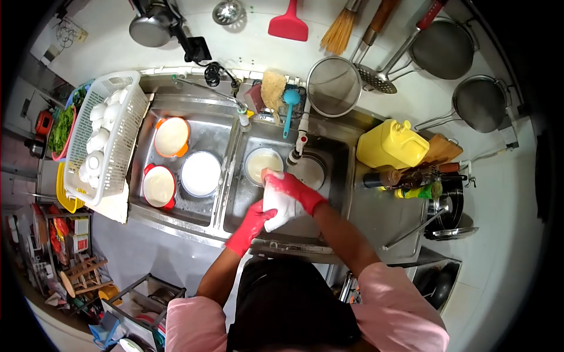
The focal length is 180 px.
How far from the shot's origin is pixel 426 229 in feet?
2.565

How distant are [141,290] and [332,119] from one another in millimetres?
2053

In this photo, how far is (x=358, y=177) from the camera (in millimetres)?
719

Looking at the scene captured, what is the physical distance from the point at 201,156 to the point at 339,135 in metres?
0.903

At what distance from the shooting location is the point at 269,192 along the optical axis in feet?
1.833

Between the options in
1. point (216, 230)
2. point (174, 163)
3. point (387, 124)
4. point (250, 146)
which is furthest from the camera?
point (250, 146)

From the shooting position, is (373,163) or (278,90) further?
(373,163)

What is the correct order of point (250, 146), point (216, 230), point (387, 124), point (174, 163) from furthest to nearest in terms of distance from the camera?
1. point (250, 146)
2. point (174, 163)
3. point (216, 230)
4. point (387, 124)

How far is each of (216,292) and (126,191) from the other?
25.03 inches

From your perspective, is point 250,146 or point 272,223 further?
point 250,146

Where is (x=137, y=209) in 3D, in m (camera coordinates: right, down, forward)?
(-0.631, 0.148, 0.643)

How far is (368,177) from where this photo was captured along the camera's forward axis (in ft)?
2.368

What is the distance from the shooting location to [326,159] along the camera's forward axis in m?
0.908

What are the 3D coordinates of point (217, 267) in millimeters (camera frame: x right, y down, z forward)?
(-152, 239, 420)

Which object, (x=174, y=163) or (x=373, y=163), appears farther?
(x=174, y=163)

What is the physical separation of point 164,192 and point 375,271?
91.3 cm

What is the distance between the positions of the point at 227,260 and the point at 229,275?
1.73 inches

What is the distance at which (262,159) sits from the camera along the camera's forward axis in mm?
892

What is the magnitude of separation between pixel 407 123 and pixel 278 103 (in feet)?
1.387

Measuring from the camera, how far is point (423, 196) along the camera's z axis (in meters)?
0.525

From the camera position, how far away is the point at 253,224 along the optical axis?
497 millimetres

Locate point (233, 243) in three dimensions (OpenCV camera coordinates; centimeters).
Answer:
(-11.6, 18.4, 47.6)

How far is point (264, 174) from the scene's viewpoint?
578mm
